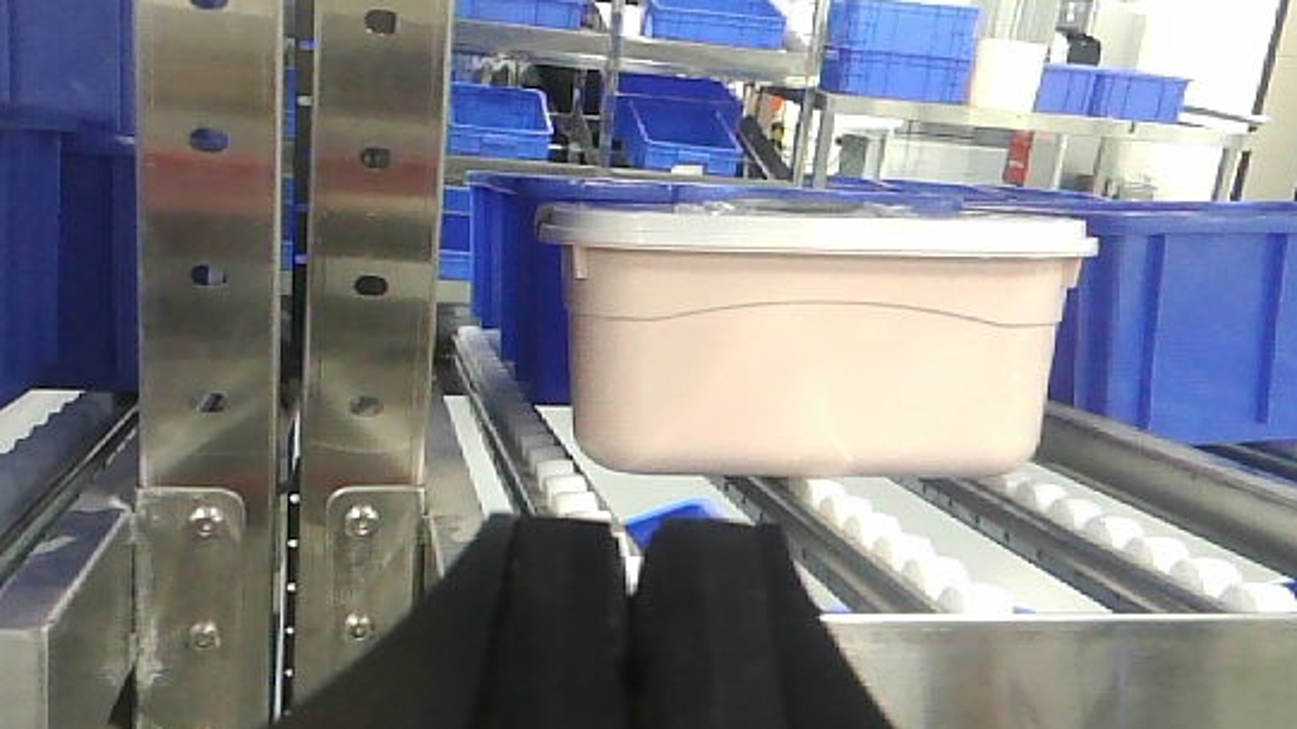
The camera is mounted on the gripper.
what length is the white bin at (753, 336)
Around 11.1 in
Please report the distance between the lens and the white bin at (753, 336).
Around 25.7 in
